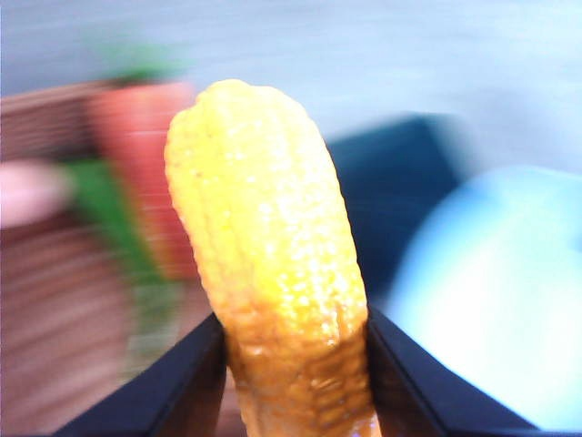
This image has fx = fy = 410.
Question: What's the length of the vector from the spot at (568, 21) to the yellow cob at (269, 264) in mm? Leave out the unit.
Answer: 809

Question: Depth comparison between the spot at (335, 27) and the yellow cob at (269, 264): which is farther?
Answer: spot at (335, 27)

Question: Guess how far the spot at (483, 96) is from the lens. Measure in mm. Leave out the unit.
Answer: 536

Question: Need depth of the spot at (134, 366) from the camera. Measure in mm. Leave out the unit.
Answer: 285

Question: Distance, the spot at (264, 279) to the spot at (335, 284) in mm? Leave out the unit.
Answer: 17

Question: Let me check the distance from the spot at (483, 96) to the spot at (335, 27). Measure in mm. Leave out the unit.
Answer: 213

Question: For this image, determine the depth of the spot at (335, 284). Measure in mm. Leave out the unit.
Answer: 95

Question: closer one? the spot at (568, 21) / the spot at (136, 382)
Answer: spot at (136, 382)

